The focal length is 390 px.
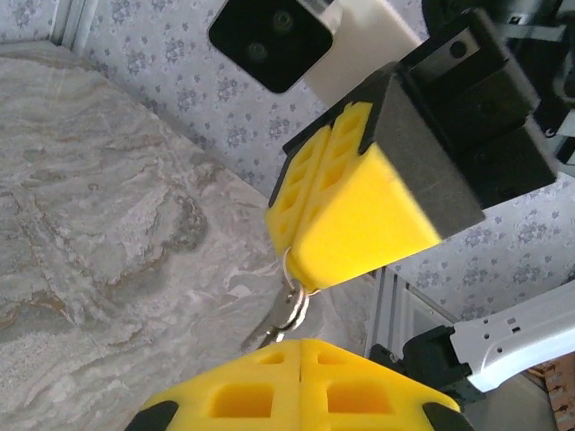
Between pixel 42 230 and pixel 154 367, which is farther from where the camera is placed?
pixel 42 230

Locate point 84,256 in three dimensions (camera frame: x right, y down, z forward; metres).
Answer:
(-0.225, 0.045, 0.436)

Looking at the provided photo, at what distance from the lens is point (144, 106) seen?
0.71 metres

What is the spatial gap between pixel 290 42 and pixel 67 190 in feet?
1.40

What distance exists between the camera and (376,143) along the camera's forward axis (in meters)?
0.11

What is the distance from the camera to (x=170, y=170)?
0.62 m

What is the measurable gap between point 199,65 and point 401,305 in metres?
0.57

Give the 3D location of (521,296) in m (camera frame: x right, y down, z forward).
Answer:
(0.445, 0.154, 0.733)

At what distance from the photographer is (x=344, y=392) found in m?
0.07

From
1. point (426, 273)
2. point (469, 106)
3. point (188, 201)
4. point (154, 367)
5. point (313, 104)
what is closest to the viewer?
point (469, 106)

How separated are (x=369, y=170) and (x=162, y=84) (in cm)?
72.6

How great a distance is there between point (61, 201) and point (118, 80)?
0.39 meters

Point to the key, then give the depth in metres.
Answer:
[287,309], 0.111 metres

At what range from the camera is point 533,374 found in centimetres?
79.8

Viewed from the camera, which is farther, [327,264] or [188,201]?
[188,201]

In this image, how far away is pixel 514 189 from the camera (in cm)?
14.3

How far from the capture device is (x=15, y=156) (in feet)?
1.56

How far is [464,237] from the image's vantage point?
71.0 centimetres
